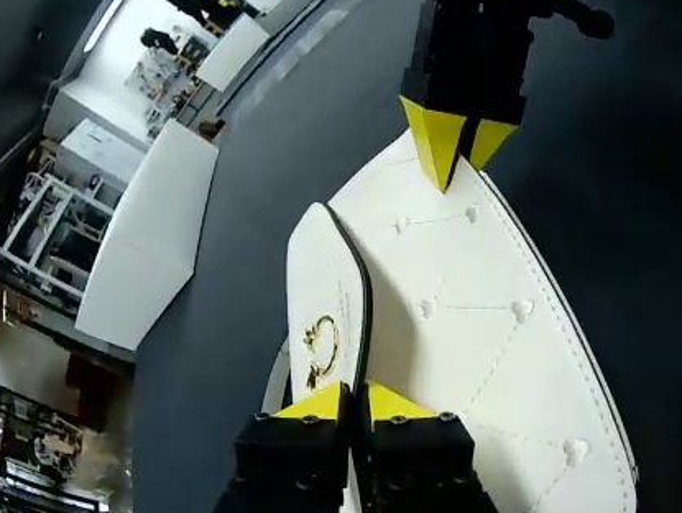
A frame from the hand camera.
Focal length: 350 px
Tell me how far into the scene the spot at (198, 155) sits, measured from the camera. Report lengths in cm.
68.9
How far is the spot at (314, 30) from where the picture was taken? Report lengths in cm.
71.1
For this photo, is the spot at (423, 25) or the spot at (592, 40) closer to the camera?
spot at (423, 25)
